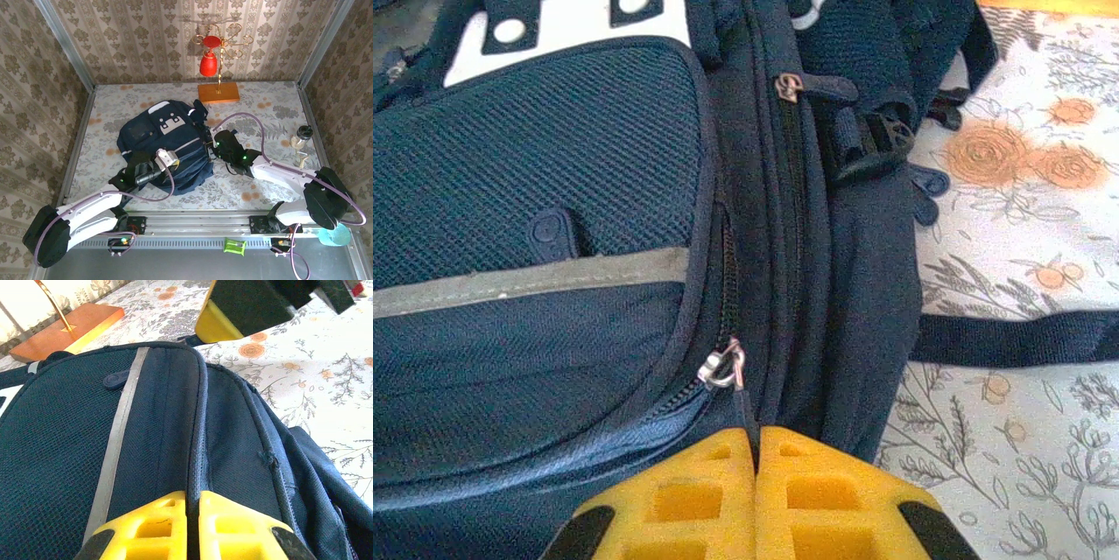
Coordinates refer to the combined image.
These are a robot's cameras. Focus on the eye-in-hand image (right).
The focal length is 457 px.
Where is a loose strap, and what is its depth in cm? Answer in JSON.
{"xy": [1014, 338], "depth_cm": 20.6}
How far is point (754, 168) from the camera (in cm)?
13.3
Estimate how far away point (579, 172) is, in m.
0.132
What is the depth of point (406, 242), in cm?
12.6
